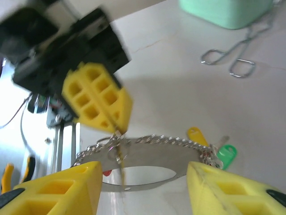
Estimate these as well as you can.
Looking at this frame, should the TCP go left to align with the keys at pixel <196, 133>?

No.

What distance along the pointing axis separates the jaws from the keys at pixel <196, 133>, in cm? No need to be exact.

17 cm.

